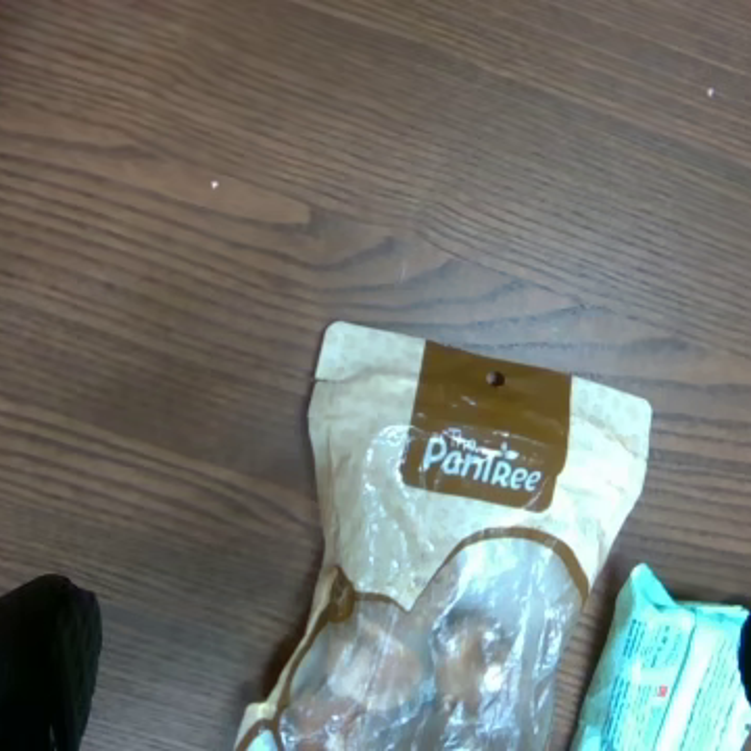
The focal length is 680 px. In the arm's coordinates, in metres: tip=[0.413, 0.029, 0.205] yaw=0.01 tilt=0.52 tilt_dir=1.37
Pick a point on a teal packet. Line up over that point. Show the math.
Teal packet: pixel (668, 706)
Going straight down, the gripper lands at: (356, 482)
Gap right in the image ≈ 0.135 m
Gap up in the image ≈ -0.096 m
Image right, in the arm's axes = (cos(yaw), sin(yaw)) = (cos(0.01), sin(0.01)) = (1.000, 0.010)
Image up, in the arm's axes = (-sin(yaw), cos(yaw)) = (-0.010, 1.000)
Move = gap right × image right + gap up × image up = 0.135 × (1.000, 0.010) + (-0.096) × (-0.010, 1.000) = (0.136, -0.095) m
Target = tip + move = (0.413, 0.029) + (0.136, -0.095) = (0.549, -0.066) m
Distance to move = √(0.136² + (-0.095)²) = 0.166 m
Lined up already (within 0.02 m)? 0.166 ≥ 0.02, so no
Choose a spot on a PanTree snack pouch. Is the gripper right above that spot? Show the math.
PanTree snack pouch: pixel (482, 451)
Going straight down, the gripper lands at: (356, 482)
Gap right in the image ≈ 0.053 m
Gap up in the image ≈ 0.012 m
Image right, in the arm's axes = (cos(yaw), sin(yaw)) = (cos(0.01), sin(0.01)) = (1.000, 0.010)
Image up, in the arm's axes = (-sin(yaw), cos(yaw)) = (-0.010, 1.000)
Move = gap right × image right + gap up × image up = 0.053 × (1.000, 0.010) + 0.012 × (-0.010, 1.000) = (0.053, 0.013) m
Target = tip + move = (0.413, 0.029) + (0.053, 0.013) = (0.466, 0.042) m
Distance to move = √(0.053² + 0.013²) = 0.055 m
Lined up (within 0.02 m)? 0.055 ≥ 0.02, so no
